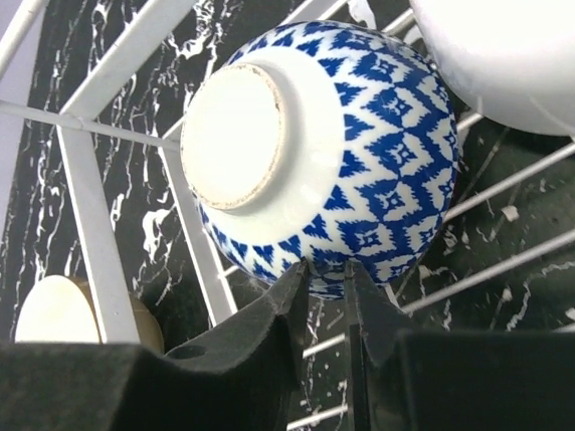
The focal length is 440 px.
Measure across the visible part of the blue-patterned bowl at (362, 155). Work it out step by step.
Physical size ≈ 9.5 cm
Edge pixels: (184, 120), (453, 192)
Size in pixels = √((453 − 184)² + (192 − 120)²) = 278 px
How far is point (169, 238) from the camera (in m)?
0.318
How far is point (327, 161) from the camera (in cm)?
13.0
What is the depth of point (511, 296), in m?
0.190
